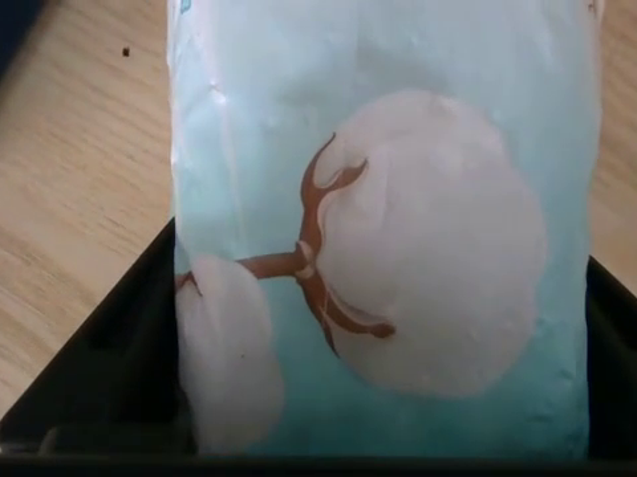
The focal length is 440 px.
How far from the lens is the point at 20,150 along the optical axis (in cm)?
15.4

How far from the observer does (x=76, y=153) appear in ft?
0.50

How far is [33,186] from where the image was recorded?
0.502 feet

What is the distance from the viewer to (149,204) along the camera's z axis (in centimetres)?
15.0

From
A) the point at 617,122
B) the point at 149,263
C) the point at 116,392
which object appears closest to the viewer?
the point at 116,392

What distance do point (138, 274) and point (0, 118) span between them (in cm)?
11.3

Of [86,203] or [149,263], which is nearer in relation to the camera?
[149,263]

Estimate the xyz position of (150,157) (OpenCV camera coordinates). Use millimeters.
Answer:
(-58, -29, 152)

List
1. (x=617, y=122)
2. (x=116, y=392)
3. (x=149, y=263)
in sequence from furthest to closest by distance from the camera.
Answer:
(x=617, y=122), (x=149, y=263), (x=116, y=392)

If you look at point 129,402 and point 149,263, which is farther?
point 149,263

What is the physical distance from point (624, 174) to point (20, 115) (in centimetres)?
21.2

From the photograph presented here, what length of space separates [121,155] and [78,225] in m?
0.03

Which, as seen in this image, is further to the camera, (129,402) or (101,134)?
(101,134)

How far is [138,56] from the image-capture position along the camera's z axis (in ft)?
0.51

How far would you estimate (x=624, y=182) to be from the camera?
14.3 cm

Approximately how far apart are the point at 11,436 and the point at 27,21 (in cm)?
15.1

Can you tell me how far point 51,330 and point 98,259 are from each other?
1.15 inches

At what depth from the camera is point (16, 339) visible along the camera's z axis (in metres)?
0.15

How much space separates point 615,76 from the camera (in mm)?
146

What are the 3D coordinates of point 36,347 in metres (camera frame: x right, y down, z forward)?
(-0.096, 0.037, 0.149)

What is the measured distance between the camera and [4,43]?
0.15 meters

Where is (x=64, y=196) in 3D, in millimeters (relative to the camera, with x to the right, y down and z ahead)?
(-88, -15, 152)
